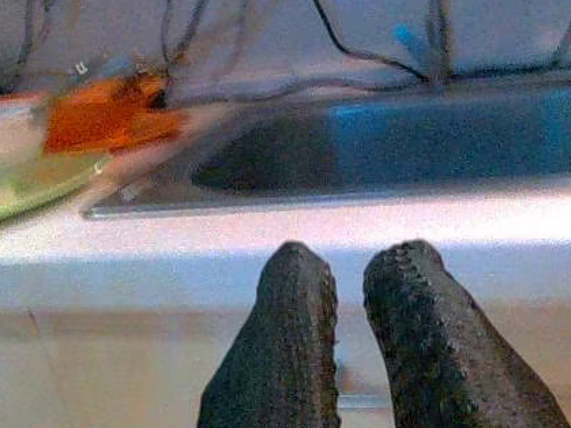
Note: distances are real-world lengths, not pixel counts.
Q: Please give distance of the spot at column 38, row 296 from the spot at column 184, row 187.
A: 133 millimeters
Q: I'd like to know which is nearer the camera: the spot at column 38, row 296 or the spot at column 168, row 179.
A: The spot at column 38, row 296
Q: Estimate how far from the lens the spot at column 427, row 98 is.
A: 662 millimeters
